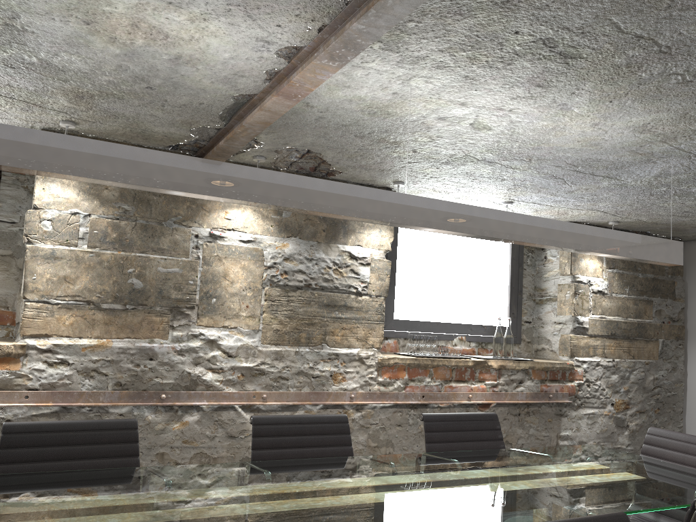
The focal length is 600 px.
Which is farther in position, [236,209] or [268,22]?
[236,209]

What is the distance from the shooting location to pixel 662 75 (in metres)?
2.02

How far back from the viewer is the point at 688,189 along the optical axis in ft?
11.5

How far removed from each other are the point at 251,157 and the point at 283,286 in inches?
30.3

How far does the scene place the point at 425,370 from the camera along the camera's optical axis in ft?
13.0

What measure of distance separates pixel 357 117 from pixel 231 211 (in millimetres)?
1148

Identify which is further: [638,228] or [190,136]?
[638,228]

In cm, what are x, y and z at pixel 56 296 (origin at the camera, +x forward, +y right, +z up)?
(301, -146, -18)

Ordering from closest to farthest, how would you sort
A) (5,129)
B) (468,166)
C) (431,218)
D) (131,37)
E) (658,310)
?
(5,129)
(131,37)
(431,218)
(468,166)
(658,310)

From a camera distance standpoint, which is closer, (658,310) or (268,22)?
(268,22)

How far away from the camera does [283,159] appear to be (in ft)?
11.3

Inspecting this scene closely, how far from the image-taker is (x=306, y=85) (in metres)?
2.06

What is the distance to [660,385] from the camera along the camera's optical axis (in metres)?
4.96

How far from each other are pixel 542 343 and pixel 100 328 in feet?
10.9

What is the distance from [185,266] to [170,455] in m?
1.01

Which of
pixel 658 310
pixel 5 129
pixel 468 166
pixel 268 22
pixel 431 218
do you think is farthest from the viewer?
pixel 658 310

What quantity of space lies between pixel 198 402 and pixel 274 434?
78cm

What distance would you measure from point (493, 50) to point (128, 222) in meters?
2.12

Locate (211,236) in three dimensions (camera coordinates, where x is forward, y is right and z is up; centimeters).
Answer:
(337, -77, 14)

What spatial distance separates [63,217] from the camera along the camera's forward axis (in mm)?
3049

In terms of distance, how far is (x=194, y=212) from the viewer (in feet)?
11.0

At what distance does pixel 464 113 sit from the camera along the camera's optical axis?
2.48m

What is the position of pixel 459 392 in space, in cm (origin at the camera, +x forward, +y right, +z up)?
(403, 75, -88)
